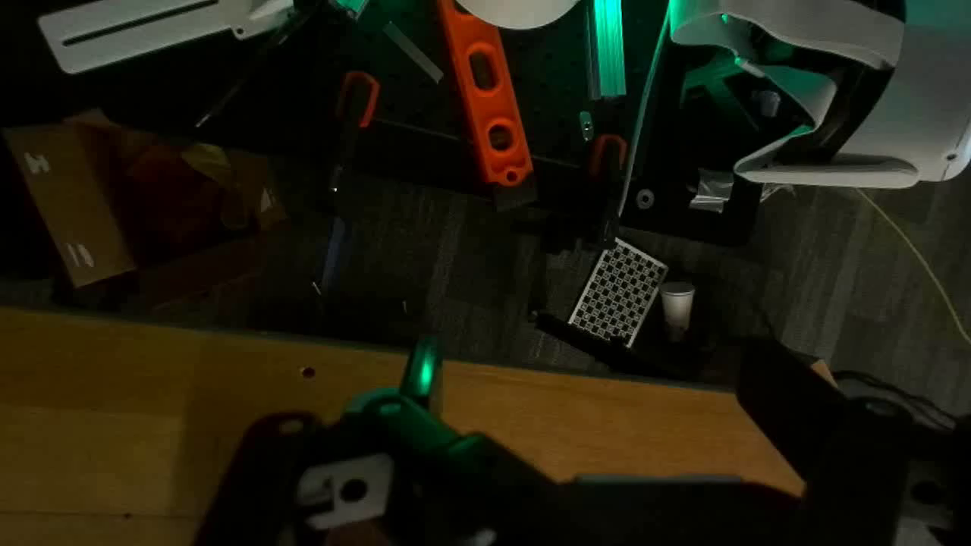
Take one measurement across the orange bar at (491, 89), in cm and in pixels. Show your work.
Actual size ≈ 4.4 cm
Endpoints: (461, 97), (512, 84)
Size in the image = √((512 − 461)² + (97 − 84)²) = 53 px
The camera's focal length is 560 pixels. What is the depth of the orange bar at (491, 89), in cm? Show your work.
Distance = focal length × actual size / size in the image = 560 × 4.4 / 53 = 46.5 cm
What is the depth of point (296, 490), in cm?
9.1
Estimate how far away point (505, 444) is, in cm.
47.9
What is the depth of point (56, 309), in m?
0.385
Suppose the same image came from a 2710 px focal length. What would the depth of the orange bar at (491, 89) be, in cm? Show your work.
Distance = focal length × actual size / size in the image = 2710 × 4.4 / 53 = 225.0 cm
